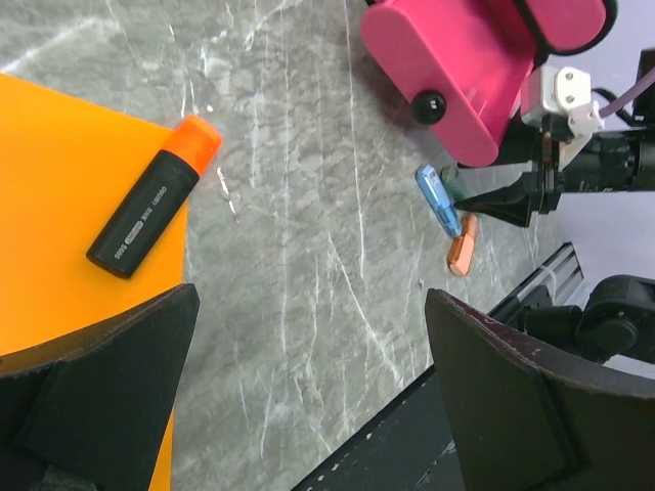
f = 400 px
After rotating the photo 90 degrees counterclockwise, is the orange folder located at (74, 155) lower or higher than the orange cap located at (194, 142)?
Lower.
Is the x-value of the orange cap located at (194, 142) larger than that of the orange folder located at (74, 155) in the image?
Yes.
